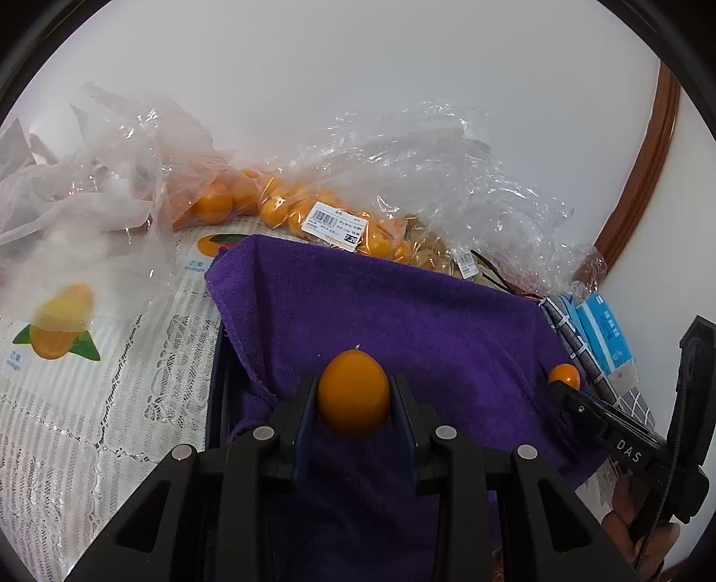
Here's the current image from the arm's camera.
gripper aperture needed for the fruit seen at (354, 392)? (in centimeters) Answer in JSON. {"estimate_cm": 2.8}
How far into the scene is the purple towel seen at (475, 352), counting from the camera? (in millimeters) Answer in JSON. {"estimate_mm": 232}
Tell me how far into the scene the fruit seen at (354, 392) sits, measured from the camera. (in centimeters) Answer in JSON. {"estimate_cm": 10.0}
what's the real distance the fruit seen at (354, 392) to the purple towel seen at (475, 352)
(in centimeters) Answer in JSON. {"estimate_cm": 17.2}
